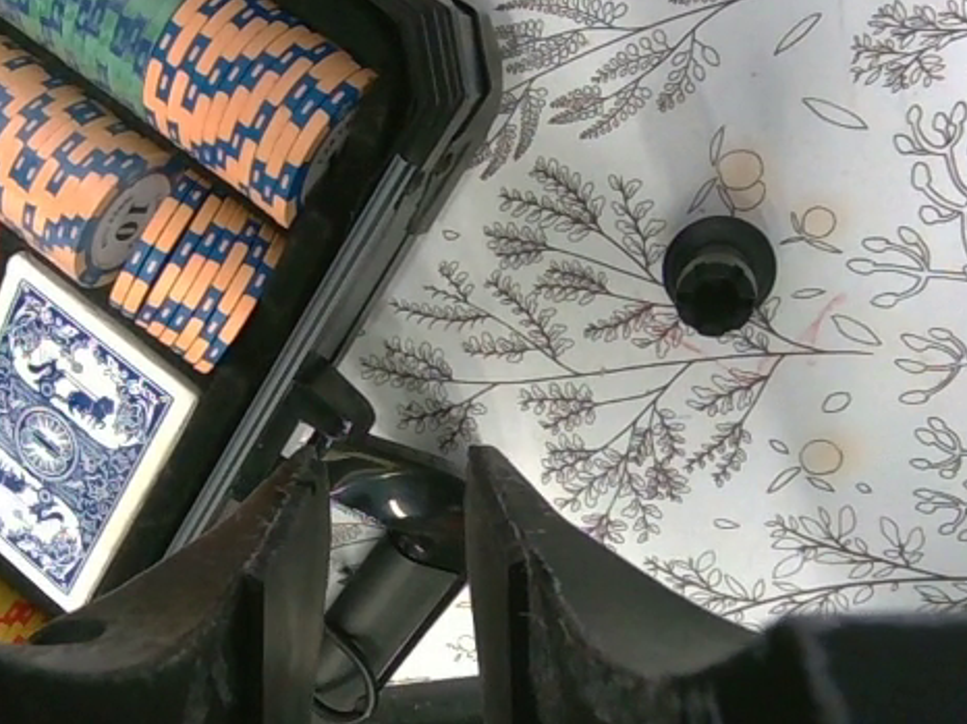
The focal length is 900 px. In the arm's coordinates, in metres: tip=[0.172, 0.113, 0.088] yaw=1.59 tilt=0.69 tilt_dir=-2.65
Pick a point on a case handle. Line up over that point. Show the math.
Case handle: at (409, 565)
Where the gripper would land: (517, 342)
Gap right in the picture ≈ -0.021 m
Gap up in the picture ≈ -0.056 m
Picture right, in the arm's axes = (cos(yaw), sin(yaw)) = (cos(1.59), sin(1.59)) = (-0.019, 1.000)
Picture up, in the arm's axes = (-sin(yaw), cos(yaw)) = (-1.000, -0.019)
Move = gap right × picture right + gap up × picture up = -0.021 × (-0.019, 1.000) + (-0.056) × (-1.000, -0.019) = (0.056, -0.020) m
New position = tip + move = (0.172, 0.113) + (0.056, -0.020) = (0.228, 0.093) m
Length of the move = √(0.056² + (-0.020)²) = 0.059 m
Already lined up (within 0.02 m)? 0.059 ≥ 0.02, so no
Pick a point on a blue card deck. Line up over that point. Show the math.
Blue card deck: at (57, 440)
Where the gripper would land: (517, 342)
Gap right in the picture ≈ -0.124 m
Gap up in the picture ≈ -0.033 m
Picture right, in the arm's axes = (cos(yaw), sin(yaw)) = (cos(1.59), sin(1.59)) = (-0.019, 1.000)
Picture up, in the arm's axes = (-sin(yaw), cos(yaw)) = (-1.000, -0.019)
Move = gap right × picture right + gap up × picture up = -0.124 × (-0.019, 1.000) + (-0.033) × (-1.000, -0.019) = (0.035, -0.123) m
New position = tip + move = (0.172, 0.113) + (0.035, -0.123) = (0.207, -0.010) m
Length of the move = √(0.035² + (-0.123)²) = 0.128 m
Already lined up (within 0.02 m)? 0.128 ≥ 0.02, so no
